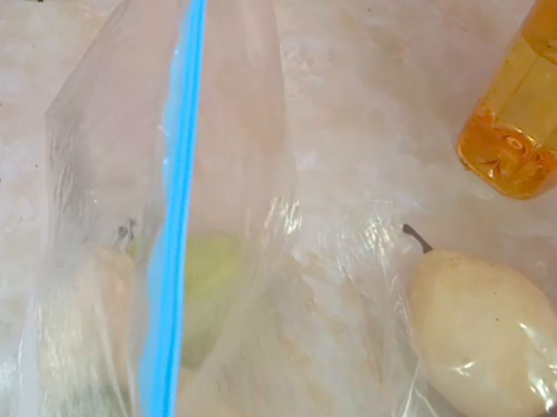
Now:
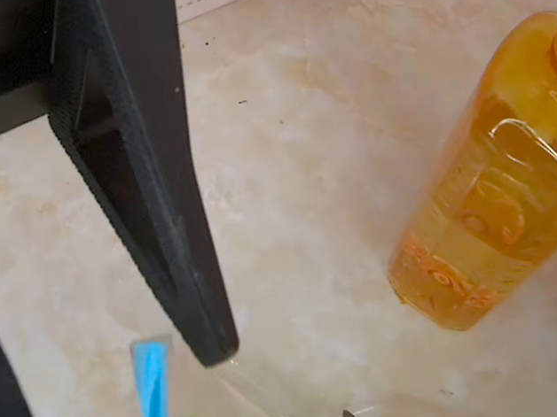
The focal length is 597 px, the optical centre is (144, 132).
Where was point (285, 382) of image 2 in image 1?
[345, 212]
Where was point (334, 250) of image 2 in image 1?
[407, 119]
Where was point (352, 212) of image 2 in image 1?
[429, 90]
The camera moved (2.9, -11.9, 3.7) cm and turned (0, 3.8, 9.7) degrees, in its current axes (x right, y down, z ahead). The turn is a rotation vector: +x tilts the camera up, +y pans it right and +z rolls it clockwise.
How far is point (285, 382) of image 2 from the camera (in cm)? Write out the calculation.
In image 1: (345, 212)
Lens distortion: small, but non-square pixels can throw off triangulation
Depth ~ 38.5 cm
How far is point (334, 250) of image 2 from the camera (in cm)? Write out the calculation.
In image 1: (407, 119)
Lens distortion: small, but non-square pixels can throw off triangulation
Depth ~ 42.7 cm
